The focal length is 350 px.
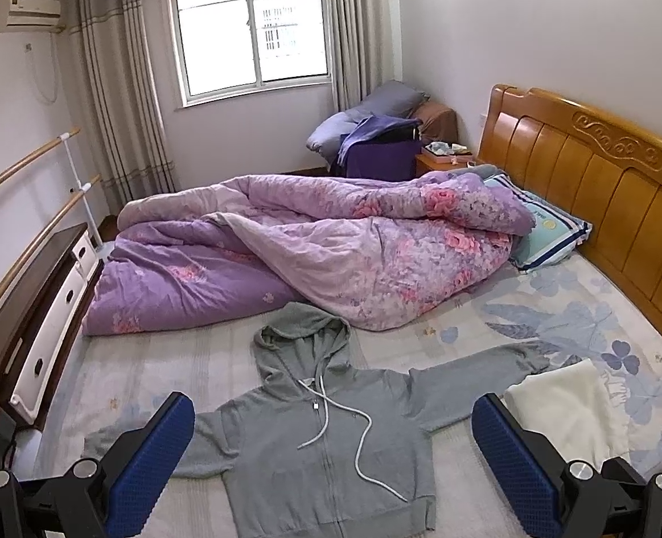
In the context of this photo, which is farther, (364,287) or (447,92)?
(447,92)

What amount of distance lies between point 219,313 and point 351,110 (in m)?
2.29

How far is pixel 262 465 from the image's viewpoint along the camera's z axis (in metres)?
0.67

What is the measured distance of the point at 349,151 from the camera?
7.308ft

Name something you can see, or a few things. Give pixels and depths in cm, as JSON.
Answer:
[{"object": "low cabinet", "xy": [37, 324], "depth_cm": 136.8}, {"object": "pillow", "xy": [550, 228], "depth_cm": 119.1}, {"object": "rumpled purple floral quilt", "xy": [309, 250], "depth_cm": 107.0}, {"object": "grey zip hoodie", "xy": [327, 450], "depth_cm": 69.2}]

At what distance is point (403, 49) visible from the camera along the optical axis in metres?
2.76

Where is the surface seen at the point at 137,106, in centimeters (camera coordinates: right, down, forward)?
(-169.2, -147.1, 250.8)

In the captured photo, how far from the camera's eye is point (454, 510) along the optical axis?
1.788 feet

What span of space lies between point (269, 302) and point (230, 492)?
1.910ft

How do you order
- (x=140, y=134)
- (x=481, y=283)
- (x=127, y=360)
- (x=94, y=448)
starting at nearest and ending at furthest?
(x=94, y=448), (x=127, y=360), (x=481, y=283), (x=140, y=134)

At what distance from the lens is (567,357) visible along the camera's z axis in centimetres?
82.1

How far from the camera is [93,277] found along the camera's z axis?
82.11 inches

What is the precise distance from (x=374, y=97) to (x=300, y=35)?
0.96 metres

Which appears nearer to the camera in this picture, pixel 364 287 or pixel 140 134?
pixel 364 287

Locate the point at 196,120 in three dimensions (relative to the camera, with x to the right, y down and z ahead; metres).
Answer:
(-1.213, -1.364, 2.812)

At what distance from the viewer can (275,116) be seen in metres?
2.97

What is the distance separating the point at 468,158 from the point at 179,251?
1.82m

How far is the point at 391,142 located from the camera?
2258 mm
